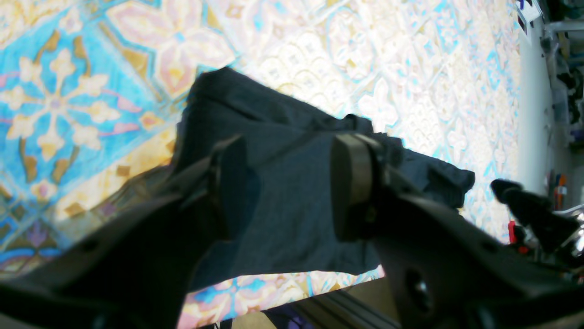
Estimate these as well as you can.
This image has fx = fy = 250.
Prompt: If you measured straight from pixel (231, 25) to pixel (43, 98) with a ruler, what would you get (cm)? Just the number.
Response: 14.1

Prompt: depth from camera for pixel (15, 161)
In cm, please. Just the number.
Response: 13.6

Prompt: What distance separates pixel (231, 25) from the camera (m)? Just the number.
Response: 0.212

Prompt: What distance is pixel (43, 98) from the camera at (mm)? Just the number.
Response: 143

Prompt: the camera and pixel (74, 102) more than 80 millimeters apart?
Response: Yes.

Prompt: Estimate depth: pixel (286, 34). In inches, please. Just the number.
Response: 9.6

